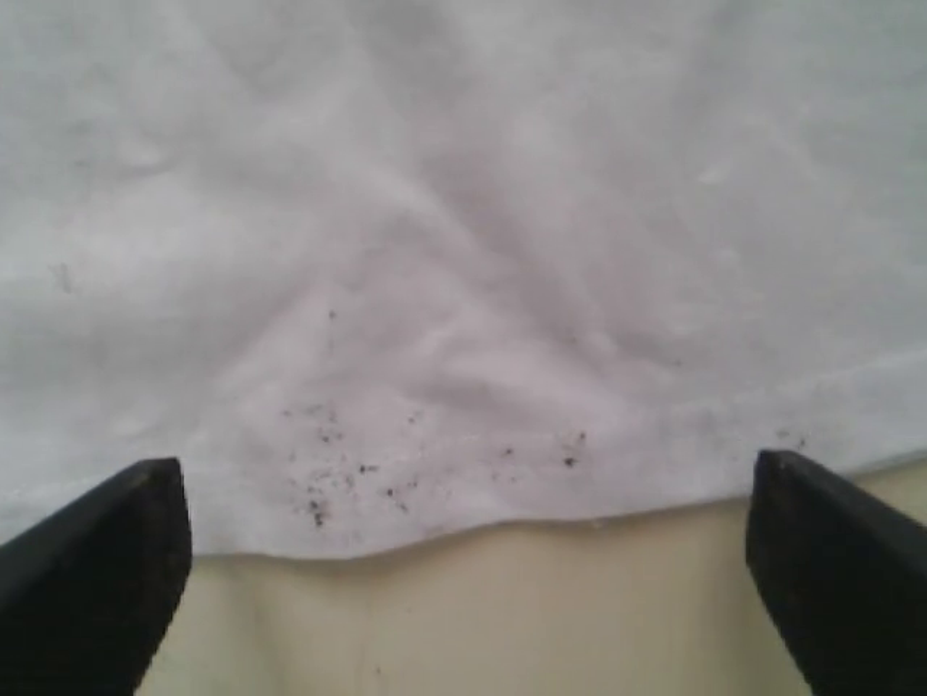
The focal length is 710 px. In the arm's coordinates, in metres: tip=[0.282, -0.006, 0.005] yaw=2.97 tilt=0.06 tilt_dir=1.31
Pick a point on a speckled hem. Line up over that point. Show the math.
Speckled hem: at (436, 508)
Going straight down, the gripper lands at: (470, 450)
Error right in the picture ≈ -0.006 m
Error up in the picture ≈ -0.011 m
Picture right, in the arm's axes = (cos(yaw), sin(yaw)) = (cos(2.97), sin(2.97)) = (-0.985, 0.171)
Picture up, in the arm's axes = (-sin(yaw), cos(yaw)) = (-0.171, -0.985)
Move = error right · picture right + error up · picture up = -0.006 · (-0.985, 0.171) + (-0.011) · (-0.171, -0.985) = (0.008, 0.010) m
New position = tip + move = (0.282, -0.006) + (0.008, 0.010) = (0.290, 0.004) m
Distance to move = √(0.008² + 0.010²) = 0.013 m
Lined up before the move (within 0.02 m)? 0.013 < 0.02, so yes
